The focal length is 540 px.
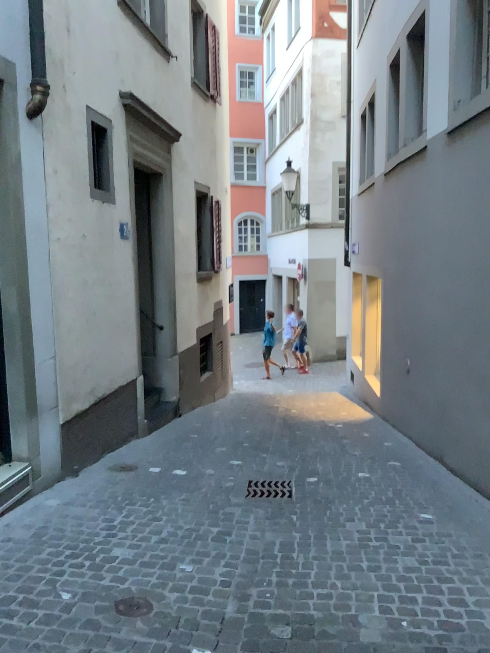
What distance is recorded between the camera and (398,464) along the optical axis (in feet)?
15.9

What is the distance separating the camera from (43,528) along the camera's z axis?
3301 millimetres

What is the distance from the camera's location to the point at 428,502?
3.90 metres

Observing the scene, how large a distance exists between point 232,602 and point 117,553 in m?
0.78

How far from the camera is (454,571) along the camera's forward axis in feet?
9.29

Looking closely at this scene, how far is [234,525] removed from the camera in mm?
3467

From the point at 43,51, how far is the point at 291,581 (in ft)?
12.0

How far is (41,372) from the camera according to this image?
3.81 meters

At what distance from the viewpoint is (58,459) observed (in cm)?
418

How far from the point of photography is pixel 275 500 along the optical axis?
13.0 feet

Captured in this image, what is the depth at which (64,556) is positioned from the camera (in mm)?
2943

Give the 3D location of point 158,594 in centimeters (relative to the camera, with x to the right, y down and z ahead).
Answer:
(-41, 131, 259)

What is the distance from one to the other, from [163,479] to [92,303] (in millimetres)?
1698

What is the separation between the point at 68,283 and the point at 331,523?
2669mm

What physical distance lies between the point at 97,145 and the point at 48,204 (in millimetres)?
1262

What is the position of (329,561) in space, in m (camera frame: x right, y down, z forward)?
(0.46, 1.32, 2.96)

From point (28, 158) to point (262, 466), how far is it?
309cm

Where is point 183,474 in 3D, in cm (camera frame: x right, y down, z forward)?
(-49, 128, 447)
